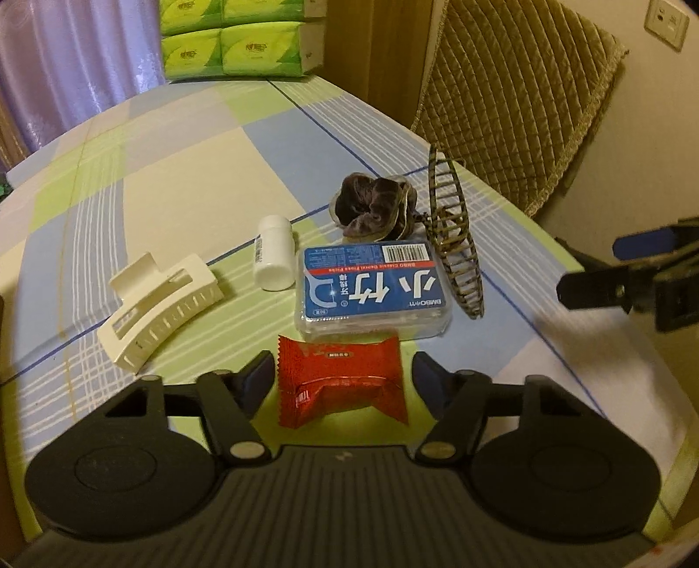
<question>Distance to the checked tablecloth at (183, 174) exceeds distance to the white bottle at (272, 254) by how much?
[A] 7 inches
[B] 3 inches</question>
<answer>B</answer>
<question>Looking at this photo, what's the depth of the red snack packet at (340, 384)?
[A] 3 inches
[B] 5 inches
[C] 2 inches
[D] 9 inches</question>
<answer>B</answer>
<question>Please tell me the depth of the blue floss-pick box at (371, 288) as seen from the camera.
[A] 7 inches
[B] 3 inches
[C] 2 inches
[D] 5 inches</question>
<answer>A</answer>
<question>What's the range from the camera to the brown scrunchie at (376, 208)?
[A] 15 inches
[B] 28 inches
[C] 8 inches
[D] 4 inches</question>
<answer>C</answer>
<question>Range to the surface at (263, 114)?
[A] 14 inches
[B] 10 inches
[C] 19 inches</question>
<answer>A</answer>
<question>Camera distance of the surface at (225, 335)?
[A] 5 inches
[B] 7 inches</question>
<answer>B</answer>
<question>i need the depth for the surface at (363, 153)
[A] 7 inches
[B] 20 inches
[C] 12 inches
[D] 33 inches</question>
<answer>C</answer>
